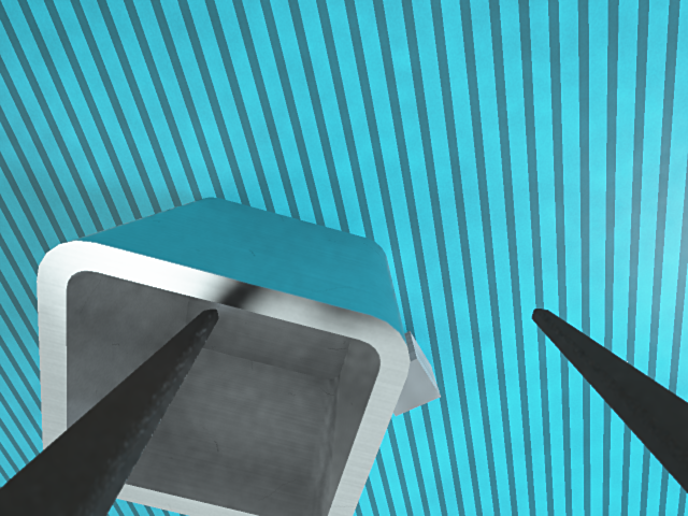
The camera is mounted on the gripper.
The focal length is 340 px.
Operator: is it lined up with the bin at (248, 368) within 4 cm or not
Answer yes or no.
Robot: No.
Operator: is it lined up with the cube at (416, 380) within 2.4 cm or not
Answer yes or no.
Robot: No.
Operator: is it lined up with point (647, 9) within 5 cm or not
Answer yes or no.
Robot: No.
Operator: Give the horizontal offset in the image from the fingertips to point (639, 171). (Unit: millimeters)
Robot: 105 mm to the right.
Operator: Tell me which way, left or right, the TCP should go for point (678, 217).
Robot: Right.
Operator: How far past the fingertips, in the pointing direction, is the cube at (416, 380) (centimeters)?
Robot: 1.8 cm.
